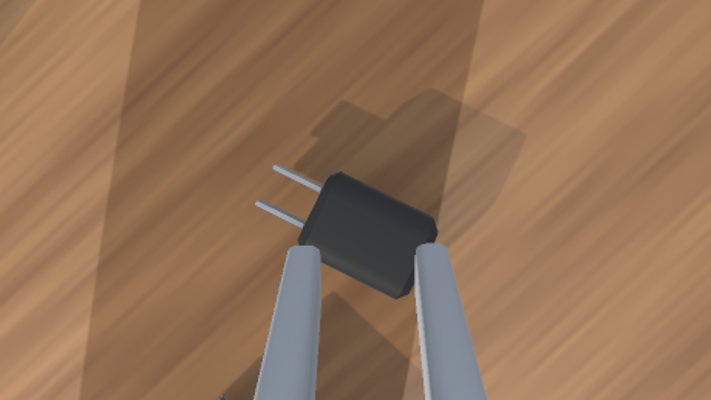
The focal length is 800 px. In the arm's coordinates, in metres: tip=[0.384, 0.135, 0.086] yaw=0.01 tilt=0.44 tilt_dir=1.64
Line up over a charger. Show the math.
Charger: at (362, 232)
Spot straight below the gripper: (374, 221)
Error right in the picture: about -0.004 m
Error up in the picture: about -0.003 m
Picture right, in the arm's axes = (cos(yaw), sin(yaw)) = (cos(0.01), sin(0.01)) = (1.000, 0.010)
Picture up, in the arm's axes = (-sin(yaw), cos(yaw)) = (-0.010, 1.000)
Move = error right * picture right + error up * picture up = -0.004 * (1.000, 0.010) + (-0.003) * (-0.010, 1.000) = (-0.004, -0.003) m
Target = tip + move = (0.384, 0.135) + (-0.004, -0.003) = (0.380, 0.132) m
Length of the move = sqrt((-0.004)^2 + (-0.003)^2) = 0.005 m
Lined up before moving (within 0.02 m)? 0.005 < 0.02, so yes
